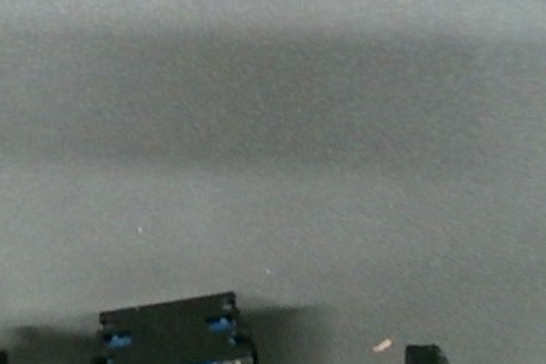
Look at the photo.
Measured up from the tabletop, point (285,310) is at 0 centimetres.
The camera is 14 centimetres above the tabletop.
